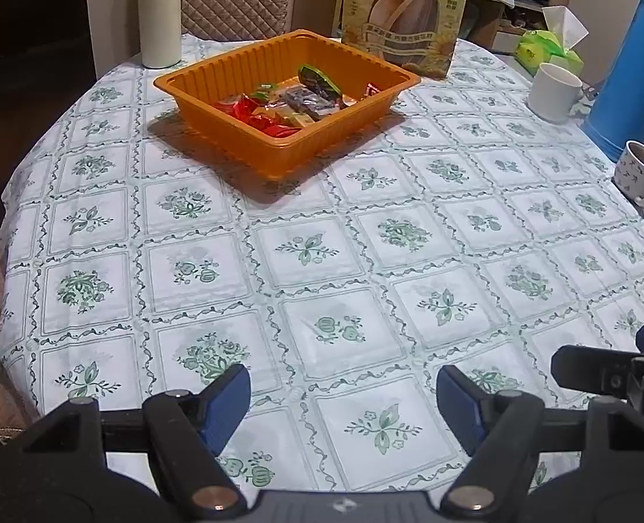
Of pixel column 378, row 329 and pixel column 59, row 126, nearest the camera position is pixel column 378, row 329.
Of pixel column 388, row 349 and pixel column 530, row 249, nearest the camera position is pixel column 388, row 349.
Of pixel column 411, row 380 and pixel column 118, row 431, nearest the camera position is pixel column 118, row 431.
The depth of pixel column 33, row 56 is 225.4 cm.
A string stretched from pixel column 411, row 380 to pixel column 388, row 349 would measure 3.2 cm.
